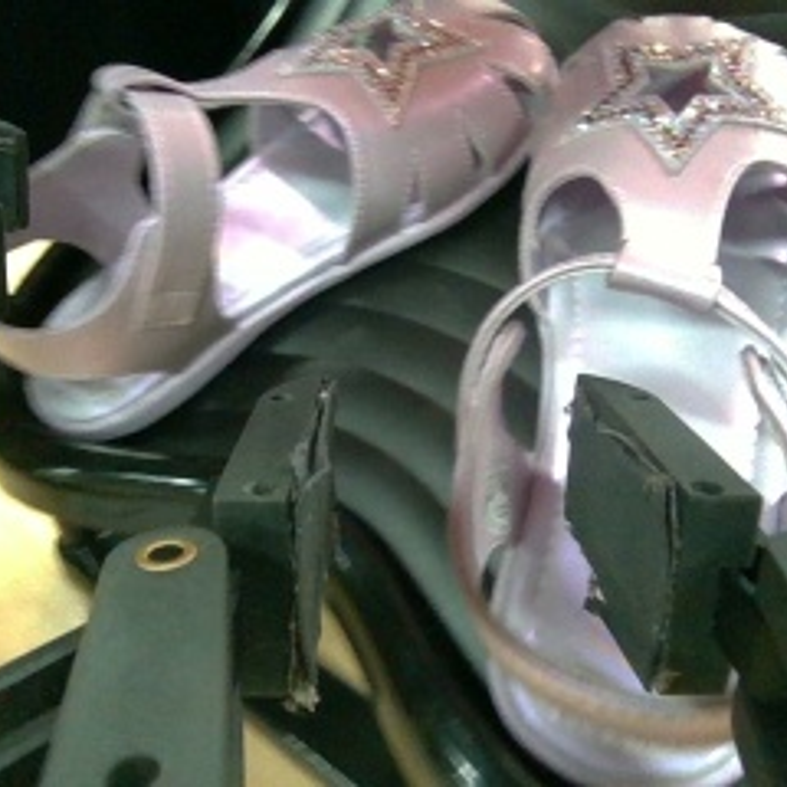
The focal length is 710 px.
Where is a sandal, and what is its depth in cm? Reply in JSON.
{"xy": [391, 106], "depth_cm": 17.9}
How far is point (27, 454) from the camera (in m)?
0.196
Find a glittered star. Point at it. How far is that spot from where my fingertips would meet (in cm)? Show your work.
Where the fingertips would meet: at (447, 447), depth ≈ 11.2 cm
Glittered star: at (686, 90), depth ≈ 15.3 cm
Ahead = object depth - fingertip depth = 15.3 - 11.2 = 4.1 cm
Right of the fingertips ≈ 5.5 cm
Down from the fingertips ≈ -7.4 cm
Distance = √(ahead² + right² + down²) = √(4.1² + 5.5² + (-7.4)²) = 10.1 cm
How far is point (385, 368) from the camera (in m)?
0.194
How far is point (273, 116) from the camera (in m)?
0.212
